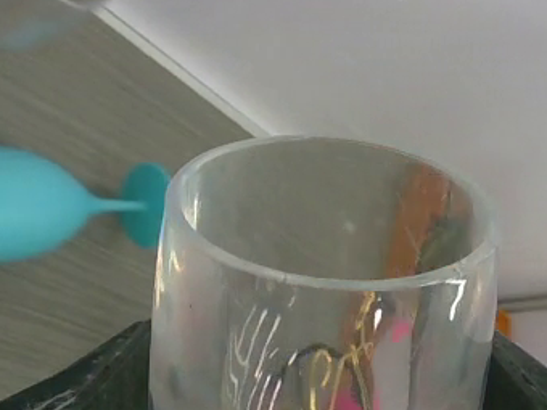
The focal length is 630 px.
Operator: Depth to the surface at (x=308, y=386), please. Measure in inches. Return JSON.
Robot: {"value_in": 4.0}
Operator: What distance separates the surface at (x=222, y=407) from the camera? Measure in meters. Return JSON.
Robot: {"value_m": 0.108}
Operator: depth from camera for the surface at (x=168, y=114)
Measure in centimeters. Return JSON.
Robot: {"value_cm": 64.8}
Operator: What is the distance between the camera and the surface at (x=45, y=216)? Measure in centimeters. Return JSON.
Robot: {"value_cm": 45.5}
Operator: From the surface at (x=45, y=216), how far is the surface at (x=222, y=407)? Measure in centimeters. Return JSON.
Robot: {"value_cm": 37.9}
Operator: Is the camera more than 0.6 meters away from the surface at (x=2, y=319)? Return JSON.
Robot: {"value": false}
